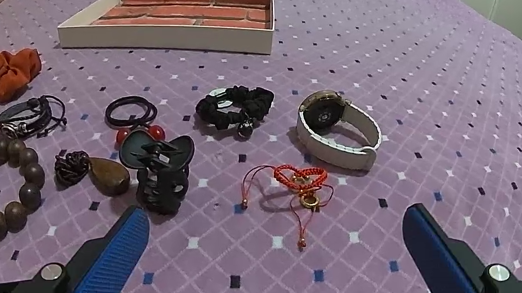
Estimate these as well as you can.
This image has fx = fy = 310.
In the real world, how wide is the white watch? A rough figure will do.
0.08 m
If I'm looking through this camera, how far away is the orange scrunchie? A rough figure will do.
0.28 m
distance camera the white watch
A rough figure will do.
0.27 m
